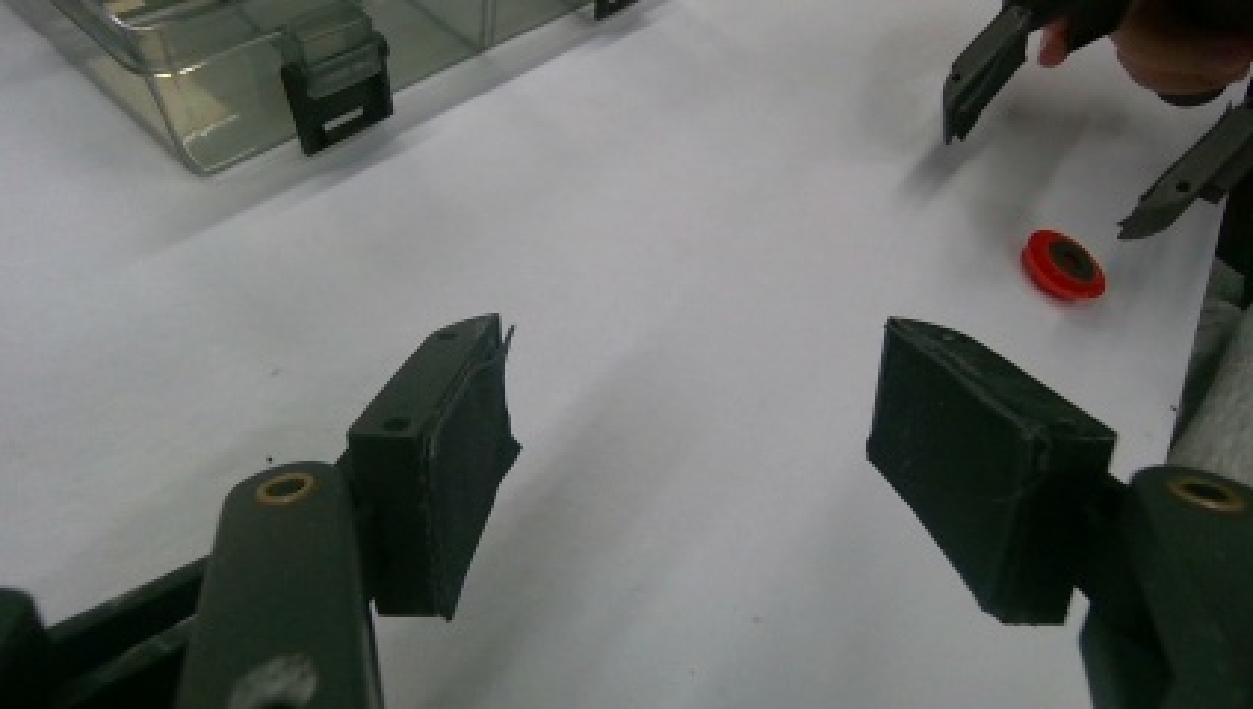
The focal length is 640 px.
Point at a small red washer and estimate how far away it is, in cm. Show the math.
Location: (1062, 270)
Endpoints: (1032, 239), (1091, 297)
Size in pixels = √((1091 - 1032)² + (297 - 239)²) = 83 px
Actual size ≈ 2.6 cm
Depth = focal length · actual size / size in pixels = 640 · 2.6 / 83 = 20.0 cm
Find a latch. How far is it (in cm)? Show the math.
Location: (338, 84)
Endpoints: (284, 91), (386, 60)
Size in pixels = √((386 - 284)² + (91 - 60)²) = 107 px
Actual size ≈ 2.6 cm
Depth = focal length · actual size / size in pixels = 640 · 2.6 / 107 = 15.6 cm
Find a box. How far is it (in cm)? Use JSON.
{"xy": [237, 75], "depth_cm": 14.5}
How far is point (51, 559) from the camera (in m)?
0.112
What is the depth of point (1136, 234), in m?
0.188
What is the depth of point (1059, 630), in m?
0.151
